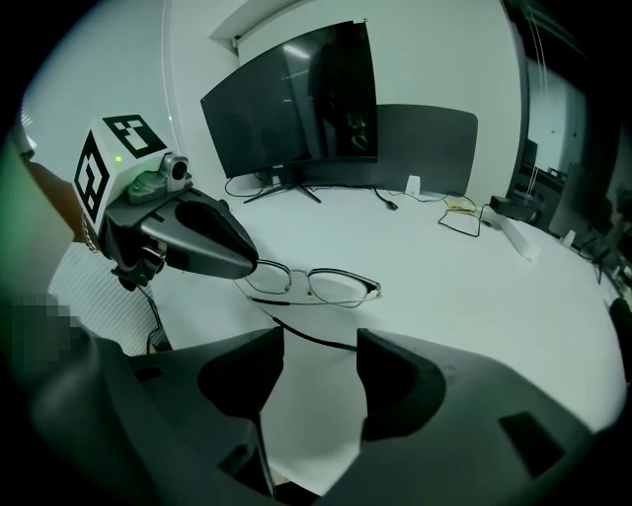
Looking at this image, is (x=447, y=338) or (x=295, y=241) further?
(x=295, y=241)

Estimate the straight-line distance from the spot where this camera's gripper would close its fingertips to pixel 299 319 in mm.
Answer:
59

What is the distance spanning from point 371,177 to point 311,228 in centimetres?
30.5

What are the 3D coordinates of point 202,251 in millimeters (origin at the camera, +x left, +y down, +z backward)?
(92, -3, -103)

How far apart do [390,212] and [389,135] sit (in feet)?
0.78

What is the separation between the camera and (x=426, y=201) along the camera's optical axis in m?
0.36

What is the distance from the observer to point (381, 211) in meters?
0.34

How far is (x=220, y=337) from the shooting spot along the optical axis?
150 mm

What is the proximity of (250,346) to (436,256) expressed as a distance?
263mm

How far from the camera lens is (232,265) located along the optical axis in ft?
0.40

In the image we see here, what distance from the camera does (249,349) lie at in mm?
60

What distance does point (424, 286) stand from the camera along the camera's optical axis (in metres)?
0.17

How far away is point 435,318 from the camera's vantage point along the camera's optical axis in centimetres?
13.1

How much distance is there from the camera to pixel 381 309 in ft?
0.51

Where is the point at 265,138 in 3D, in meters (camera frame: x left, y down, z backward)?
(0.171, -0.377, -0.400)

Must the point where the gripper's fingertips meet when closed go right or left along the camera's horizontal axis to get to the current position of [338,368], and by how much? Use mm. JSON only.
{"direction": "right", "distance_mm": 25}

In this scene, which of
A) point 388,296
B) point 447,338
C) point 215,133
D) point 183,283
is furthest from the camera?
point 215,133

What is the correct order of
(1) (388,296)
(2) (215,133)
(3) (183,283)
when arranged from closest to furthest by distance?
(1) (388,296) < (3) (183,283) < (2) (215,133)

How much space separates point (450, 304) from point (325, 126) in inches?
17.98

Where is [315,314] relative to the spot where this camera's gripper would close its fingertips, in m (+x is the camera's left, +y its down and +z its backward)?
(-0.004, 0.014, -0.056)

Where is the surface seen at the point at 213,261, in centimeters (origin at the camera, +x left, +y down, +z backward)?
(8.7, 0.5, -11.0)

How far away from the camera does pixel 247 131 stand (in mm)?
400

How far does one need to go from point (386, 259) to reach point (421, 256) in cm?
5.8

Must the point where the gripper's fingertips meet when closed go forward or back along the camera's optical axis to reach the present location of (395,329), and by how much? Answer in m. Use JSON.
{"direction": "forward", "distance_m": 0.027}

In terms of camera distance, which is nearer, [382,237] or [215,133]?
[382,237]

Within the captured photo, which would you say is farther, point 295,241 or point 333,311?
point 295,241

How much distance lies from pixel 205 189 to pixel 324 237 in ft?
2.72
